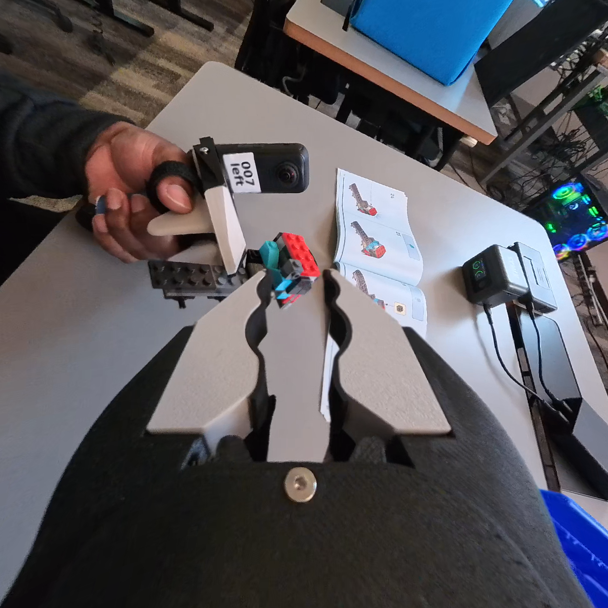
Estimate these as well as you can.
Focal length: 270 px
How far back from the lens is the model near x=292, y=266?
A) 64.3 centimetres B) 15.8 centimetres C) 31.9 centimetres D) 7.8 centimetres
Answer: B
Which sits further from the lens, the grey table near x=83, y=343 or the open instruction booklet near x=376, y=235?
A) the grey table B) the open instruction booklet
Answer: B
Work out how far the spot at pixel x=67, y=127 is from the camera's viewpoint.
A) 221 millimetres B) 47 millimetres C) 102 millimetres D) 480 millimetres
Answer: A
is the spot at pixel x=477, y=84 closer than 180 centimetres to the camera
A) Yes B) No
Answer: A
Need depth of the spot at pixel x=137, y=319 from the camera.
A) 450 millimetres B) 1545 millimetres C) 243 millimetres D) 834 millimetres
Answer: C
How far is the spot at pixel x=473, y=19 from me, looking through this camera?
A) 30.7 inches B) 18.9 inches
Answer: A
